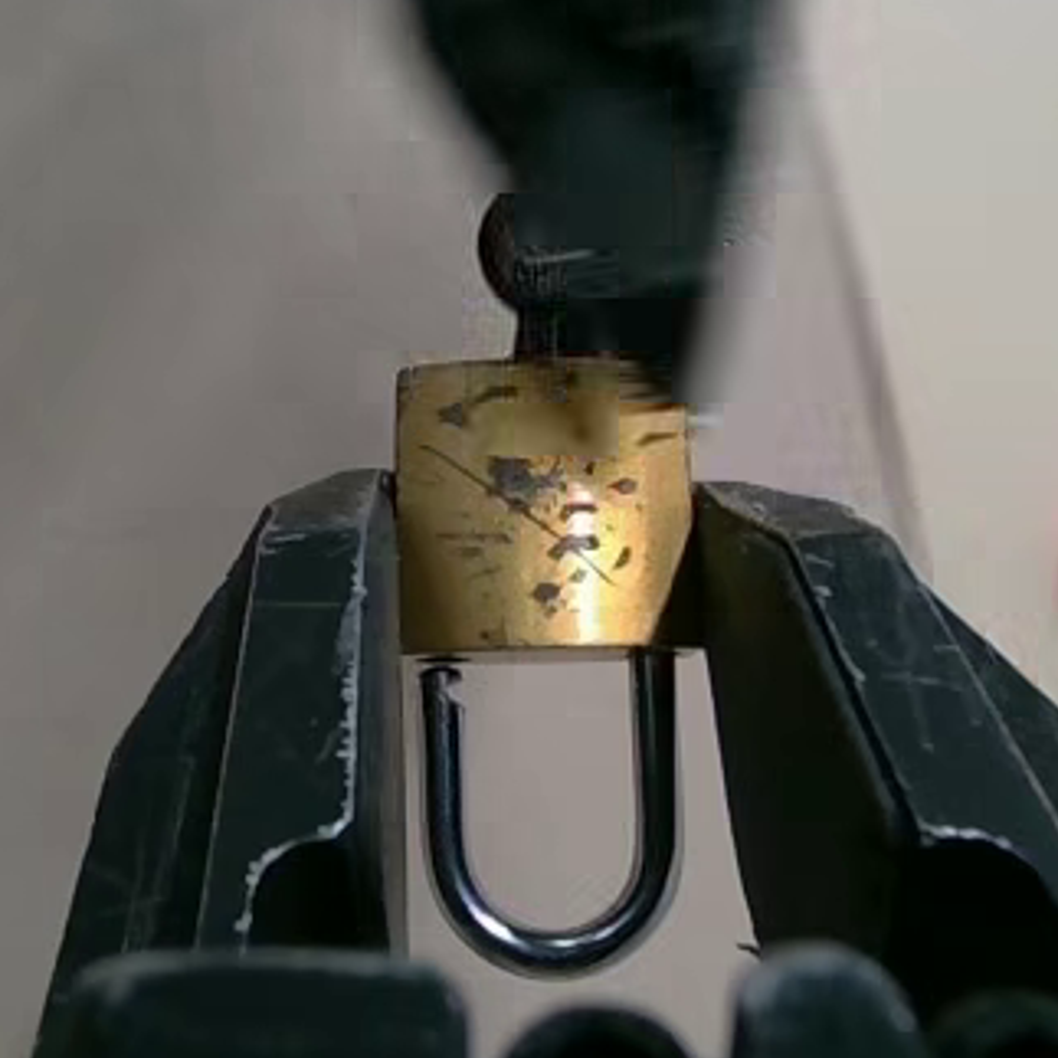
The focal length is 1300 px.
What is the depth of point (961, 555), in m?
0.30
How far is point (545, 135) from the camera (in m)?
0.10
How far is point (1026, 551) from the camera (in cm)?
31.3
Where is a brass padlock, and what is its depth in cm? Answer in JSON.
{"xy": [542, 506], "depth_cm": 9.7}
